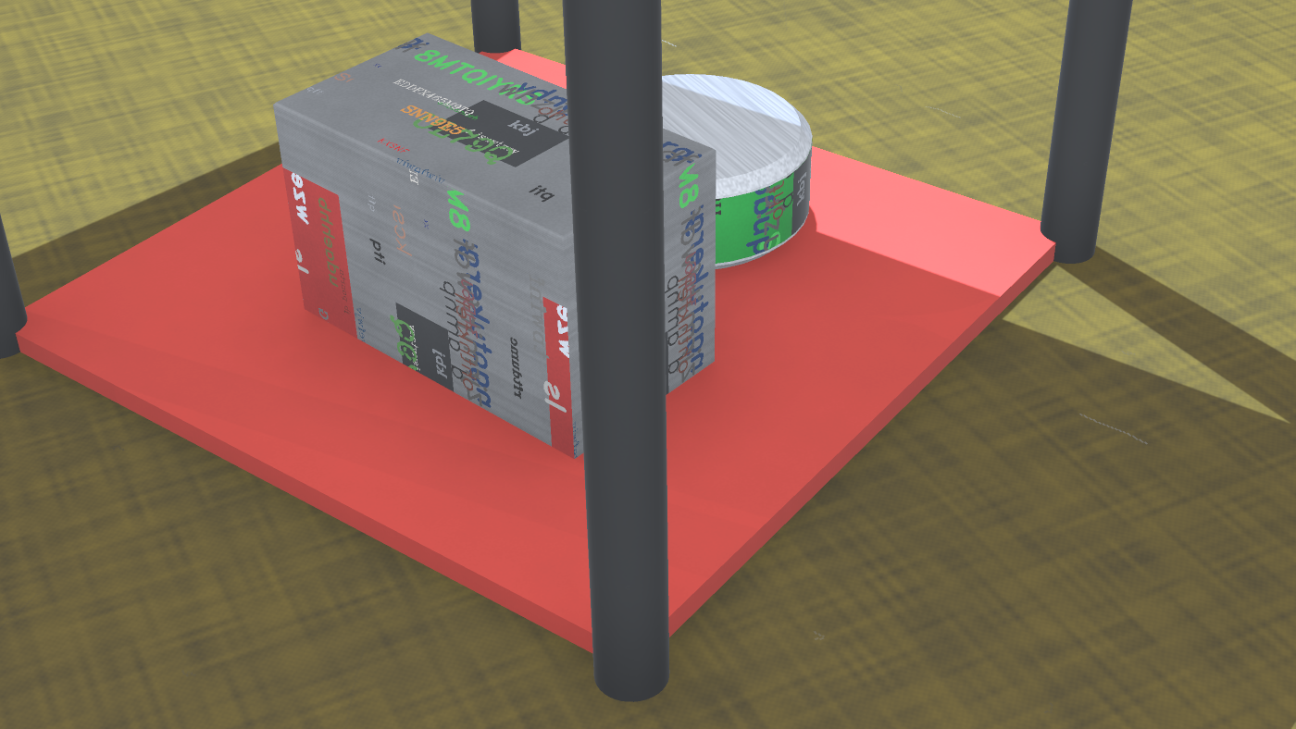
What's the distance between the box at (472, 228) and the spot at pixel (800, 388)?
Approximately 4.6 inches.
Assess if the spot at pixel (196, 256) is at a larger distance from the camera than the box at (472, 228).
Yes.
The spot at pixel (662, 224) vs the spot at pixel (849, 610): is the first one farther from the camera?
No.
